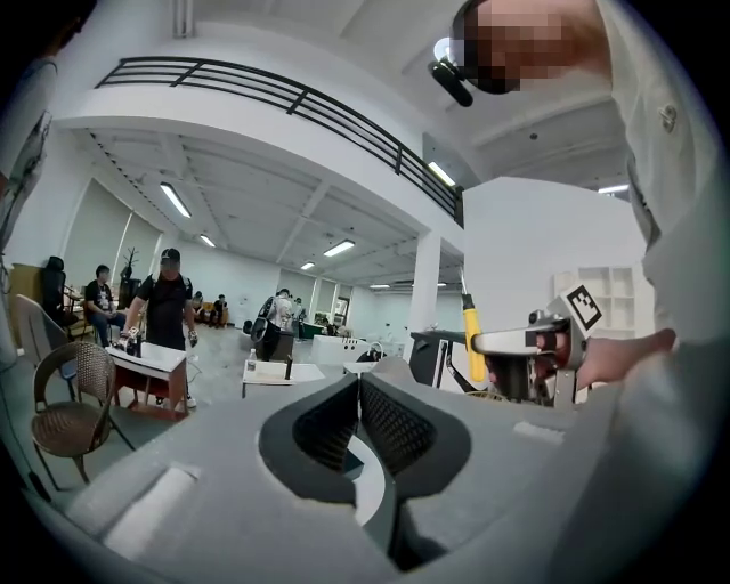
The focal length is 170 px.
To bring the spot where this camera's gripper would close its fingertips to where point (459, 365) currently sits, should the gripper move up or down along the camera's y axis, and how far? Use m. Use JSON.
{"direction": "down", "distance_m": 0.566}

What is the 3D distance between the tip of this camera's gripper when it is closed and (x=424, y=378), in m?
1.564

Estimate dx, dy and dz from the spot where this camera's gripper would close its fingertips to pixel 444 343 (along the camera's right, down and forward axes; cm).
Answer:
(69.5, 41.1, 123.9)

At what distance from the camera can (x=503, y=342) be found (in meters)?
0.160

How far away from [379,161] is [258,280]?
4.987 metres

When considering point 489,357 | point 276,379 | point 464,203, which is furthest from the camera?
point 464,203

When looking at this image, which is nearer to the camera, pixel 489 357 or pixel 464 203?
pixel 489 357

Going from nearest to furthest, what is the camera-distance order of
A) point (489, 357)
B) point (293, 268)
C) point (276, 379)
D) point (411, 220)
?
point (489, 357) → point (276, 379) → point (411, 220) → point (293, 268)

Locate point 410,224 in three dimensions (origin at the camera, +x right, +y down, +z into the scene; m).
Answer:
(0.653, -0.885, 2.195)

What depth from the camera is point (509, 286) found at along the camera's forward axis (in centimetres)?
213.7

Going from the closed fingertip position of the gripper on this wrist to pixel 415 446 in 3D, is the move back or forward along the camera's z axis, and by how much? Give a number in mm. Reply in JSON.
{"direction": "back", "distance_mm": 56}

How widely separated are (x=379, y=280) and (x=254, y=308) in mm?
4086

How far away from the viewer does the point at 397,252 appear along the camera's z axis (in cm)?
358.0

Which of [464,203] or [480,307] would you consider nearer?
[480,307]

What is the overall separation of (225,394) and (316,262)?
4.153 metres

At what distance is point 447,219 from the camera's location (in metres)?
2.523

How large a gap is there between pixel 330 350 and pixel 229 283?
3.835m

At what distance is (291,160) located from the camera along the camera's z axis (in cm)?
134.6

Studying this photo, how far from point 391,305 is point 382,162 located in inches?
170.51

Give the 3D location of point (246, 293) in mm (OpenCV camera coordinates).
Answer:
(-3681, 134, 4942)

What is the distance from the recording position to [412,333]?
168.3 centimetres

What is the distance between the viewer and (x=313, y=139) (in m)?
1.360

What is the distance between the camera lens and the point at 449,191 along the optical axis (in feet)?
9.785

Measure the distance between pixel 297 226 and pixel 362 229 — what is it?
1.212 m

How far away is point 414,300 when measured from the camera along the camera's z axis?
2253mm

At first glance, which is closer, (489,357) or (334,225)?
(489,357)

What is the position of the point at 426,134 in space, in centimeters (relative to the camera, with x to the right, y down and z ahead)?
(149.9, -363.1, 305.9)
